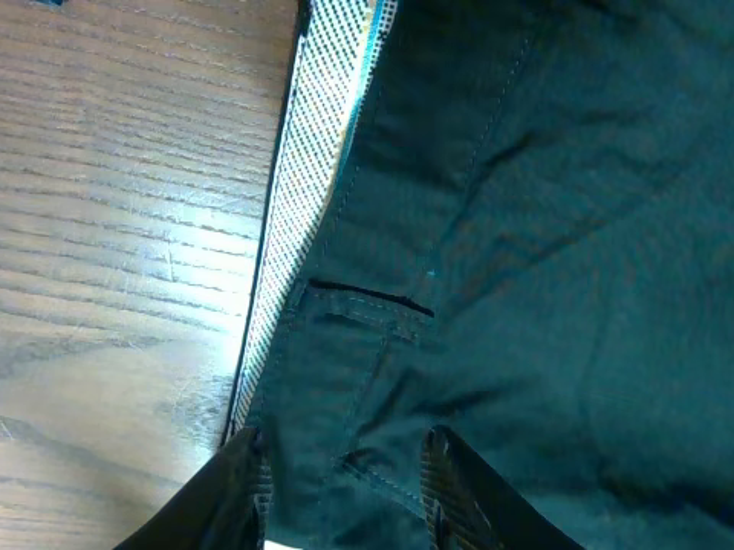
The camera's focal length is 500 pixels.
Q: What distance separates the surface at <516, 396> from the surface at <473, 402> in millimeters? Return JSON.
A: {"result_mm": 17}
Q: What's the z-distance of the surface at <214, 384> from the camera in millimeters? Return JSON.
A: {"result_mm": 187}
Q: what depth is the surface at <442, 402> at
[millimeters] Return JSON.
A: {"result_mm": 192}
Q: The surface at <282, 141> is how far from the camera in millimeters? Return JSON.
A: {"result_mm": 151}
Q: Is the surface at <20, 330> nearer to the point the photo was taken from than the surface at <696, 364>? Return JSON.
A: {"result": true}
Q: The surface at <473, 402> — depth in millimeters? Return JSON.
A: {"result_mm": 193}
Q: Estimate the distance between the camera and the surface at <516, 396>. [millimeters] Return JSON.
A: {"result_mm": 195}
